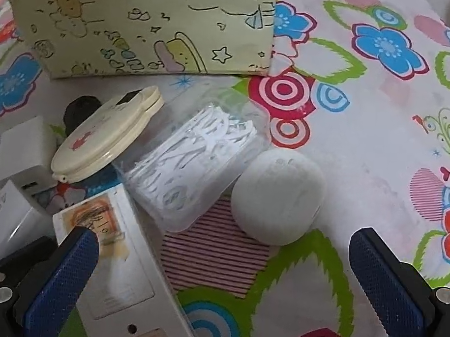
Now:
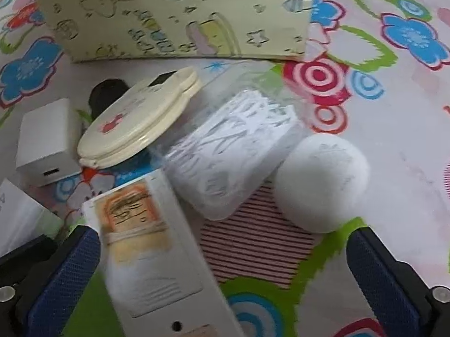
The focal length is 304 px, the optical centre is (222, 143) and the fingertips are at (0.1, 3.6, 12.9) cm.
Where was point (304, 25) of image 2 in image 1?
[267, 40]
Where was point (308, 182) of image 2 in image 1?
[264, 196]
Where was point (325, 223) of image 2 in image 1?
[281, 236]
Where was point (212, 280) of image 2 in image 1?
[166, 287]
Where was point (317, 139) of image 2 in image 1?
[274, 154]
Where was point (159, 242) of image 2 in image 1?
[118, 251]
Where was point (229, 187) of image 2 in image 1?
[186, 201]
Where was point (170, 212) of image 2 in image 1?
[129, 224]
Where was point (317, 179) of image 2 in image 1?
[273, 193]
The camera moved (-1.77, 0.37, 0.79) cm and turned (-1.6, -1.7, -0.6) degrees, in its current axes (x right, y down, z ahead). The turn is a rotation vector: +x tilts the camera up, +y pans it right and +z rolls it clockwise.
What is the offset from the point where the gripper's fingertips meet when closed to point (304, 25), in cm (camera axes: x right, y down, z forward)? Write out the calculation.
Same point in image 1: (267, 40)
Lens distortion: too large to triangulate
Depth ≈ 18.6 cm
Right of the camera ≈ 5.4 cm
Down from the camera ≈ -7.9 cm
Offset = (right, down, depth) - fingertips = (5.4, -7.9, 18.6) - (0.1, 3.6, 12.9) = (5.3, -11.5, 5.7) cm
Is that point where the fingertips would close? no
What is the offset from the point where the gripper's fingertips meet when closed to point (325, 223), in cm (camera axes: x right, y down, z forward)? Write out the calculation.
Same point in image 1: (281, 236)
Lens distortion: too large to triangulate
Depth ≈ 13.8 cm
Right of the camera ≈ 5.0 cm
Down from the camera ≈ 3.9 cm
Offset = (right, down, depth) - fingertips = (5.0, 3.9, 13.8) - (0.1, 3.6, 12.9) = (4.9, 0.3, 0.9) cm
Is that point where the fingertips would close? maybe
